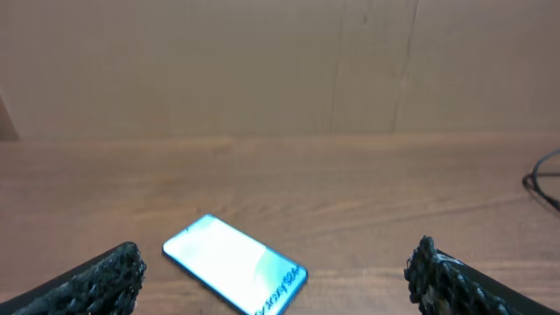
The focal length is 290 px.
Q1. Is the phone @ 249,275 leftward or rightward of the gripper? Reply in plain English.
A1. Compared with the jaws, the phone @ 249,275 is off to the left.

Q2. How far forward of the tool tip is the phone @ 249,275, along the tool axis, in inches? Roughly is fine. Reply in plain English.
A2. The approach-axis offset between the TCP and the phone @ 249,275 is 5 inches.

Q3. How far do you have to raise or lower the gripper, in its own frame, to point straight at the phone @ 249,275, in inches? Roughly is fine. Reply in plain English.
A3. For the arm to point straight at the phone @ 249,275, its up/down shift in the end effector's frame is 6 inches down.

